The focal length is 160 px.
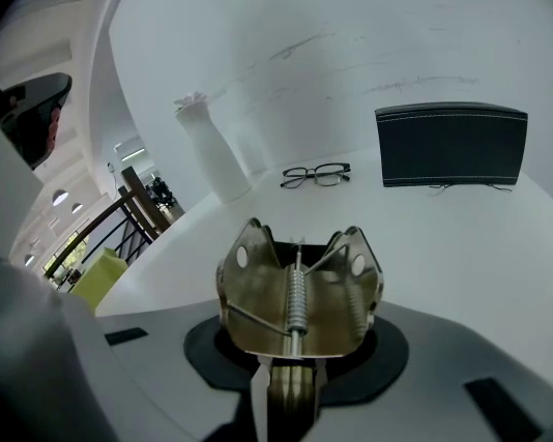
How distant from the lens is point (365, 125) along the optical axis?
0.282m

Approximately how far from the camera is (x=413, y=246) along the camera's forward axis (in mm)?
103

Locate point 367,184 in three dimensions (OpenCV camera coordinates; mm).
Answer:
(132, -53, 202)

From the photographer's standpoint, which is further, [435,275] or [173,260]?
[173,260]

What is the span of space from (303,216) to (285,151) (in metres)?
0.291

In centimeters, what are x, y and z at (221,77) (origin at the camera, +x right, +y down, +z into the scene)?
(-17.9, -42.2, 35.4)

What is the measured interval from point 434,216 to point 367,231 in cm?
7.4

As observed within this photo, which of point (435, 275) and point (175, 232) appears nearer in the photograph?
point (435, 275)

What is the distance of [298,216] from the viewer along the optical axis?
0.691ft

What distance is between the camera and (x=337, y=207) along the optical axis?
191 mm

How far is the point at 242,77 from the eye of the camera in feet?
1.091

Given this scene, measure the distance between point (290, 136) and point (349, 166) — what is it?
0.214 m

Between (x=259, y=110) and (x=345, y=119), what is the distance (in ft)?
0.770

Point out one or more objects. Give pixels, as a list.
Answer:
- clip (298, 285)

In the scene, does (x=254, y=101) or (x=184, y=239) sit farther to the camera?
(x=254, y=101)

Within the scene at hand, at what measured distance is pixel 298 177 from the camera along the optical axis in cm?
32.0

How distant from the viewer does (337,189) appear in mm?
226

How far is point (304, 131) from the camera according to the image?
360 mm
